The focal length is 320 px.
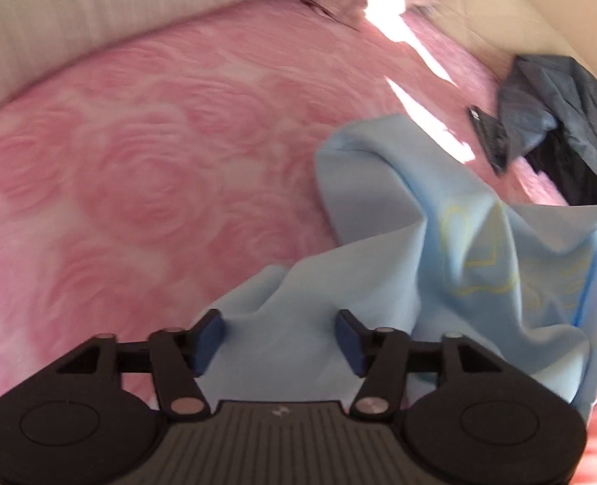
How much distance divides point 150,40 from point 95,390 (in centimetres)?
37.4

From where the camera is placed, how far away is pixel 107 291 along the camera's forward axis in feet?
0.599

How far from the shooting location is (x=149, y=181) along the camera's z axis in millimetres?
223

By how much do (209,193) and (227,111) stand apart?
94 mm

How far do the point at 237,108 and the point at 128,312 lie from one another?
20.8cm

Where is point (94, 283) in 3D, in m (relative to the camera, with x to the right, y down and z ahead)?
(-0.138, 0.029, 0.181)

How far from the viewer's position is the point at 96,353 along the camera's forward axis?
8.0 centimetres

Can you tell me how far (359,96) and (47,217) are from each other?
0.349m

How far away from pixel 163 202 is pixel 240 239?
0.066 meters

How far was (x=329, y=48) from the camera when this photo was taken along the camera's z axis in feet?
1.240

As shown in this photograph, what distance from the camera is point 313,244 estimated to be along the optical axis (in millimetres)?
246

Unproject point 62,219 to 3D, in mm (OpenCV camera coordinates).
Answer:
(-176, -17, 187)

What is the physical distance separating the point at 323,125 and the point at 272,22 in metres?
0.213

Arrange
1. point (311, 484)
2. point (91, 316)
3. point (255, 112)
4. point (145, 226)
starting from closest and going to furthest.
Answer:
point (311, 484), point (91, 316), point (145, 226), point (255, 112)

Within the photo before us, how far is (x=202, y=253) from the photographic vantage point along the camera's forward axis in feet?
0.708

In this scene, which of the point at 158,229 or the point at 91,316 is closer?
the point at 91,316

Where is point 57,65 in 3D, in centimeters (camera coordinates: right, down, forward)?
(-26.4, -19.8, 22.9)

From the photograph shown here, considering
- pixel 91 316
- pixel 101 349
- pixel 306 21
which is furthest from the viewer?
pixel 306 21

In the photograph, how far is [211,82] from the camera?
283mm

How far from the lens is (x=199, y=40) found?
30.6 centimetres

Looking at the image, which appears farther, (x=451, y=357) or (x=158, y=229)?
(x=158, y=229)

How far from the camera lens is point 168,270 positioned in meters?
0.203

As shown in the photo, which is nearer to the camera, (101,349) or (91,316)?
(101,349)
